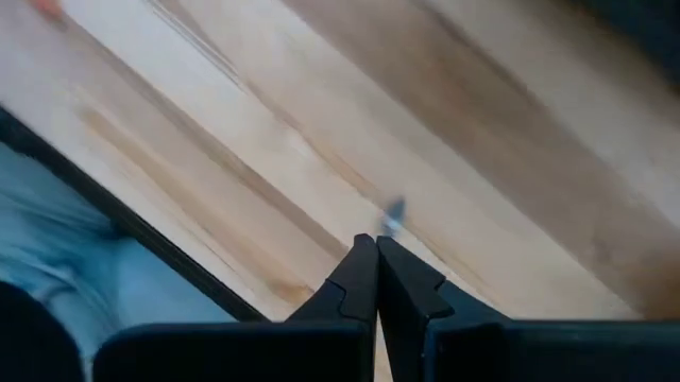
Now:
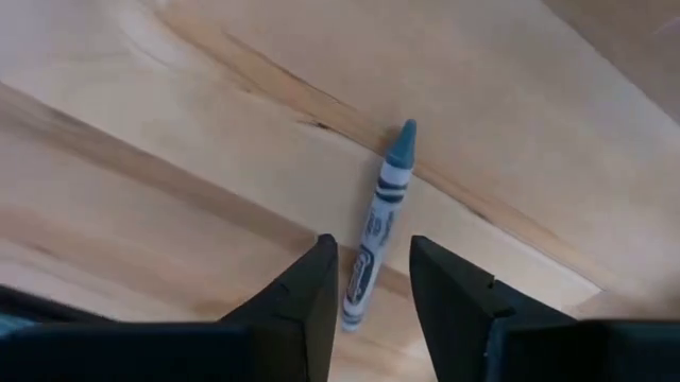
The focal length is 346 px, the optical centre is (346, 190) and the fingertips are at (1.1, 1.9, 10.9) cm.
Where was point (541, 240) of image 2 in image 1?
[468, 275]
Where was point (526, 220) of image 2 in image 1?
[461, 263]
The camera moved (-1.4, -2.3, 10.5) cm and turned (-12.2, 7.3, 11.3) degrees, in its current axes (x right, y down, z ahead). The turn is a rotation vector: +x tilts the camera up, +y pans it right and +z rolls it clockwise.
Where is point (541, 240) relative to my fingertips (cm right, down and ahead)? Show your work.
In image 1: (468, 275)
Lens distortion: small
With the camera's turn undone = (468, 275) rotated by (12.2, -7.3, -11.3) degrees = (425, 179)
Parallax in x = 425 - 541 = -116 px
Pixels from centre = 425 - 346 = 79 px
Depth = (focal length × move right - pixels from centre × move ahead) / parallax = (346 × (-1.4) - 79 × 10.5) / (-116) = (-484.4 - 829.5) / (-116) = -1313.9 / (-116) = 11.3 cm
Right of the camera = (x - centre x) × depth / focal length = (541 - 346) × 11.3 / 346 = 6.4 cm
Down from the camera = (y - centre y) × depth / focal length = (240 - 190) × 11.3 / 346 = 1.6 cm
Offset = (right, down, depth) - fingertips = (6.4, 1.6, 11.3) - (1.1, 1.9, 10.9) = (5.3, -0.3, 0.4) cm
Between the fingers? no
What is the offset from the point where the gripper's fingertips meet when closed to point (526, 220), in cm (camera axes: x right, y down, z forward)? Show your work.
In image 1: (461, 263)
Lens distortion: small
With the camera's turn undone = (461, 263) rotated by (12.2, -7.3, -11.3) degrees = (417, 169)
Parallax in x = 417 - 526 = -109 px
Pixels from centre = 417 - 346 = 71 px
Depth = (focal length × move right - pixels from centre × move ahead) / parallax = (346 × (-1.4) - 71 × 10.5) / (-109) = (-484.4 - 745.5) / (-109) = -1229.9 / (-109) = 11.3 cm
Right of the camera = (x - centre x) × depth / focal length = (526 - 346) × 11.3 / 346 = 5.9 cm
Down from the camera = (y - centre y) × depth / focal length = (220 - 190) × 11.3 / 346 = 1.0 cm
Offset = (right, down, depth) - fingertips = (5.9, 1.0, 11.3) - (1.1, 1.9, 10.9) = (4.8, -0.9, 0.4) cm
Between the fingers? maybe
